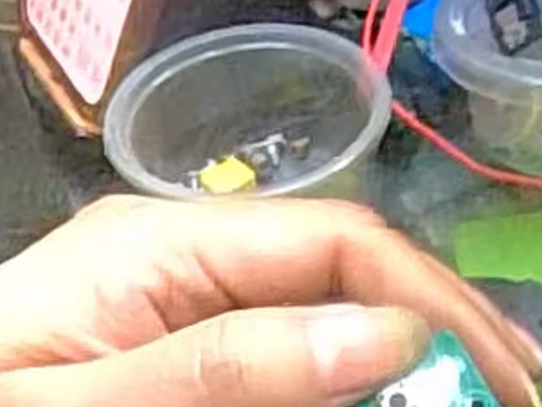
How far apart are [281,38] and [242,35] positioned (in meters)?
0.01

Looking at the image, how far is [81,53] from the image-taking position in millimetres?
365

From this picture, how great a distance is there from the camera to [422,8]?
0.37 metres

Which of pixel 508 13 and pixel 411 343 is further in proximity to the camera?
pixel 508 13

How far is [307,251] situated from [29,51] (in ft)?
0.67

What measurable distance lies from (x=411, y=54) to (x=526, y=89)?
0.08 m

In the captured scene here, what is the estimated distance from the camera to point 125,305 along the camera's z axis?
21.1 centimetres

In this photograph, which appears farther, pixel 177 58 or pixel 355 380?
pixel 177 58

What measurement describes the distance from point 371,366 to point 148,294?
44 millimetres

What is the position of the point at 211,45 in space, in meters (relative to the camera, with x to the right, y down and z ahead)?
(-0.017, -0.047, 0.343)

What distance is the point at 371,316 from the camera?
0.682ft

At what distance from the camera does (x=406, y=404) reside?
203 mm

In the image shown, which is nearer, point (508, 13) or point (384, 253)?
point (384, 253)

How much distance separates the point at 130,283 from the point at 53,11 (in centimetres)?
19.3

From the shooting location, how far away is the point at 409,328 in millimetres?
208

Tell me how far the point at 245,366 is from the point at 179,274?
0.090 feet

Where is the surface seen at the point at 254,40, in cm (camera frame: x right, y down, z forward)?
(-0.5, -4.9, 34.2)

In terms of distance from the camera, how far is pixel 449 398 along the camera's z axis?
8.04 inches

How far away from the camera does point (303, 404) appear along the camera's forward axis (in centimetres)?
19.9

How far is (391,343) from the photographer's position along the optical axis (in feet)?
0.68

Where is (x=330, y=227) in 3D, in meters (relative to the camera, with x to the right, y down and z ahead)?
(0.011, 0.005, 0.213)
